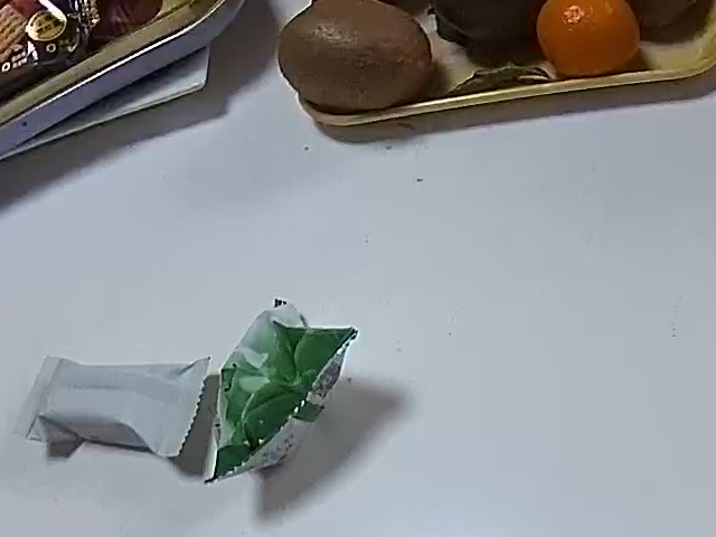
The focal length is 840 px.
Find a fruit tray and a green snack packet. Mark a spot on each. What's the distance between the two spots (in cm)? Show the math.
Fruit tray: pixel (706, 55), depth ≈ 30.5 cm
Green snack packet: pixel (281, 386), depth ≈ 26.5 cm
Difference in the image plane ≈ 21.2 cm
Depth difference = 30.5 − 26.5 = 4.0 cm
Total distance = √(difference in the image plane² + depth difference²) = √(21.2² + 4.0²) = 21.6 cm
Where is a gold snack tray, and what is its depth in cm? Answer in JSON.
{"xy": [175, 37], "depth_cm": 35.6}
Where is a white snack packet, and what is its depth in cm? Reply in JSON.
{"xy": [114, 404], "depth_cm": 29.2}
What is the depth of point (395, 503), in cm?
26.8
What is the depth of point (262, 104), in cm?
38.1
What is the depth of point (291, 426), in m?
0.27
